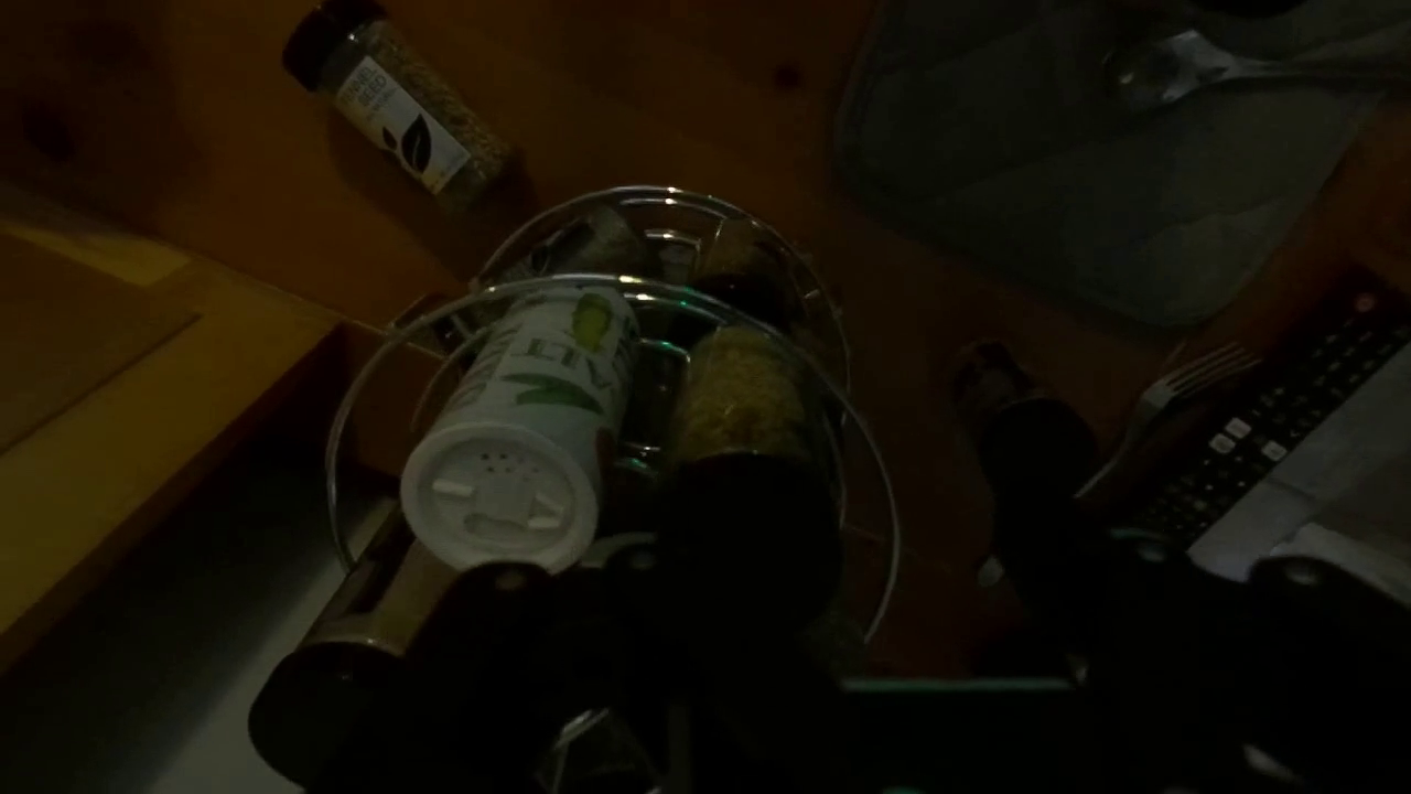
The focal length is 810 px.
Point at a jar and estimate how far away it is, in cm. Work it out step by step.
Location: (349, 58)
Edges: (365, 134), (431, 67)
Span in the image = sqrt((431 - 365)**2 + (134 - 67)**2) = 94 px
True span ~ 3.8 cm
Distance from the camera = focal length * true span / span in the image = 810 * 3.8 / 94 = 32.7 cm
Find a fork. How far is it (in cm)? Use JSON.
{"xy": [1227, 360], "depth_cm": 39.5}
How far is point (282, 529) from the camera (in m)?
0.43
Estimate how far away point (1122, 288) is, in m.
0.38
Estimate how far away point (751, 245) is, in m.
0.33
